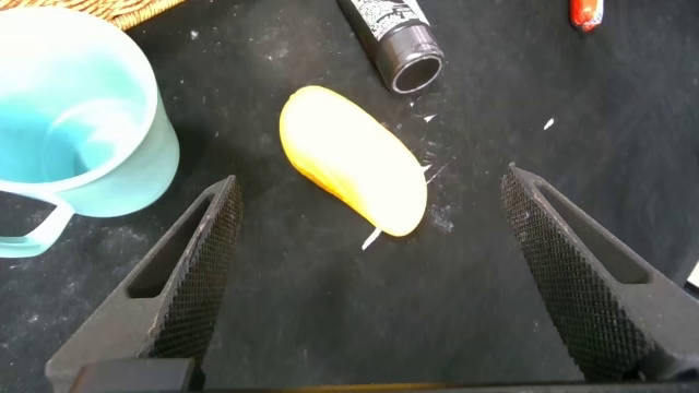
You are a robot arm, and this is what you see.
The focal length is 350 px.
A scanner reads this picture one horizontal line at a time, beginning with the top line. Which of the black tube or the yellow mango does it reach first?
Answer:
the black tube
Is it accurate to tell a viewer of this photo that the teal mug sits on the right side of the black tube?
Answer:
no
Were the photo reflected across its horizontal midline, where would the teal mug end up, right or left?
Answer:
left
